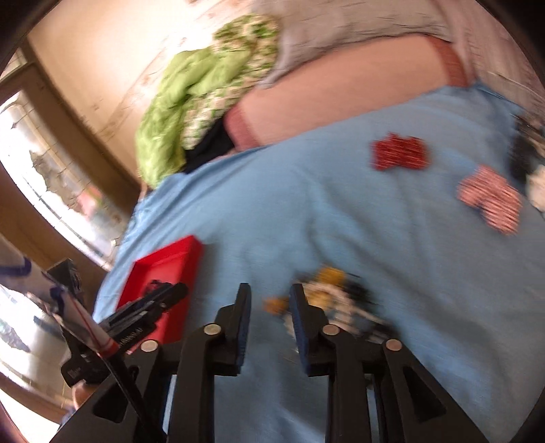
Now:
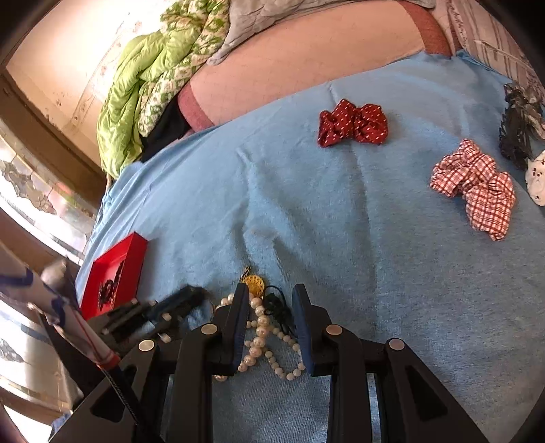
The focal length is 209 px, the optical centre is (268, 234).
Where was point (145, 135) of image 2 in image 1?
[190, 147]
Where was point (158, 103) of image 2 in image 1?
[208, 118]
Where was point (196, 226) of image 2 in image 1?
[264, 232]
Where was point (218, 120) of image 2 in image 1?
[266, 141]
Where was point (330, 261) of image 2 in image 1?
[394, 256]
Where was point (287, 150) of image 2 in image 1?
[345, 171]
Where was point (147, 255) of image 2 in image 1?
[204, 257]
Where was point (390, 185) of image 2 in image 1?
[432, 201]
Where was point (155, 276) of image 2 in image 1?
[217, 276]
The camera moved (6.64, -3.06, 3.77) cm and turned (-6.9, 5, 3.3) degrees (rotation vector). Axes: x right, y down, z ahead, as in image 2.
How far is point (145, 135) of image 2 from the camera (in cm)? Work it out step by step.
In image 1: (190, 147)
Lens distortion: too large to triangulate
Depth by eye ≈ 59.8 cm
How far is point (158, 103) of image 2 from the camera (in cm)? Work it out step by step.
In image 1: (208, 118)
Lens distortion: too large to triangulate
Depth by eye ≈ 49.0 cm
